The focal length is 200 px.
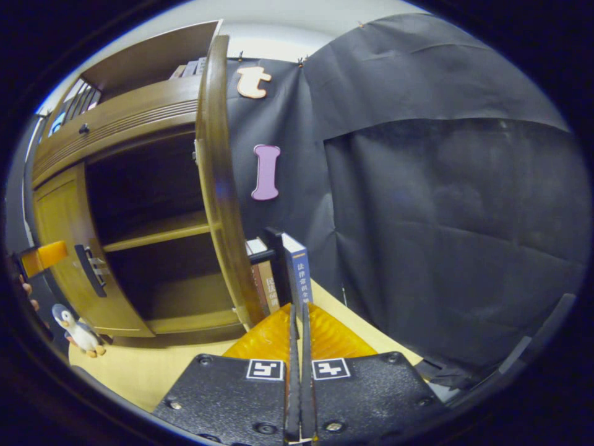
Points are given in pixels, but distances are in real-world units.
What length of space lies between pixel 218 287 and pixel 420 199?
2.516ft

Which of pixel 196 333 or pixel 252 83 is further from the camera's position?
pixel 252 83

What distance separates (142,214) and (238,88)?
2.798 ft

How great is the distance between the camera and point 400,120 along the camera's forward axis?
51.5cm

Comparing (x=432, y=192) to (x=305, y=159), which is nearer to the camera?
(x=432, y=192)

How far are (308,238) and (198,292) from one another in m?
0.70

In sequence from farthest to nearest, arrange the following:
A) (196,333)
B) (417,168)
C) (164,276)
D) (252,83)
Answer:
(252,83), (164,276), (417,168), (196,333)

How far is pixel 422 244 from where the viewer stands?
0.59 metres

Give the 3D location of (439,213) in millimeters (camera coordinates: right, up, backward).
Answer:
(441, 37, -503)

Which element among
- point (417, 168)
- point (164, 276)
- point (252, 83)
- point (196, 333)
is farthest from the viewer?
point (252, 83)

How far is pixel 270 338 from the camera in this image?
0.289 ft

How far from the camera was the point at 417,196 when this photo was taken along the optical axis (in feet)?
1.85

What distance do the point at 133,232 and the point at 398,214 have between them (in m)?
0.85

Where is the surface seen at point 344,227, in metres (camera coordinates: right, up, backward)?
(0.254, -0.024, -1.044)

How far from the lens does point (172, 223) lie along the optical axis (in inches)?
17.36

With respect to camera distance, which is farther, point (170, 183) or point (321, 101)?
point (321, 101)

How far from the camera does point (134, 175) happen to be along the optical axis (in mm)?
510

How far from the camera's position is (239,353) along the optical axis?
0.240 feet

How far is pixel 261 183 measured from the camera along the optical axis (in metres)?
0.98

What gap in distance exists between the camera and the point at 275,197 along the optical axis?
103.6 centimetres

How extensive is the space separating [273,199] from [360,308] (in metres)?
0.88

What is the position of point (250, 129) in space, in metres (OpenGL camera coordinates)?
(-0.237, 0.545, -0.894)

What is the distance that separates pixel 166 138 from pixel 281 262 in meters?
0.40
